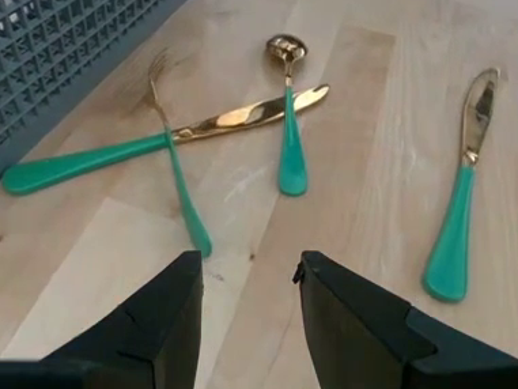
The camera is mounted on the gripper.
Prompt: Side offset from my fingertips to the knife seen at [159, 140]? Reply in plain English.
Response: My estimate is 0.047 meters left.

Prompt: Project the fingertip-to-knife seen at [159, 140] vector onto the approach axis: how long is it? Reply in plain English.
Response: 0.183 meters in the pointing direction.

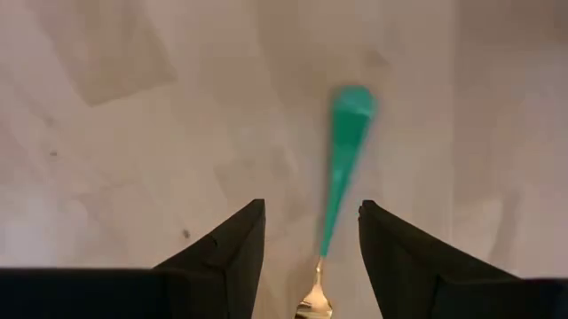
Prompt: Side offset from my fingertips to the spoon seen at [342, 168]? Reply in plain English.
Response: My estimate is 0.022 meters right.

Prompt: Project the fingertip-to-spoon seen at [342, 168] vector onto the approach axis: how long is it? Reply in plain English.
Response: 0.056 meters in the pointing direction.

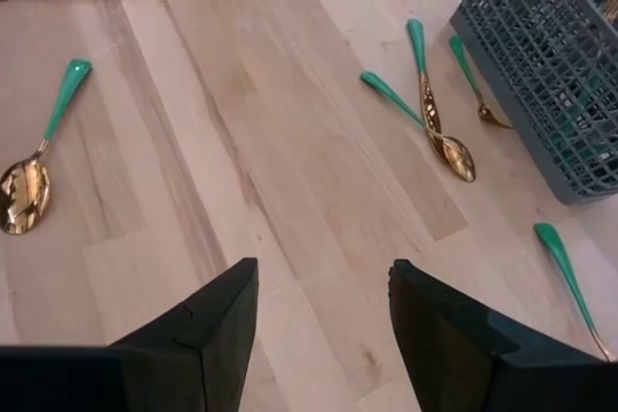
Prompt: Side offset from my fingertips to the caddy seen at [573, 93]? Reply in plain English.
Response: My estimate is 0.280 meters right.

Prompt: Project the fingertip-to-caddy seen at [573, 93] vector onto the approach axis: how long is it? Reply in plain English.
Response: 0.297 meters in the pointing direction.

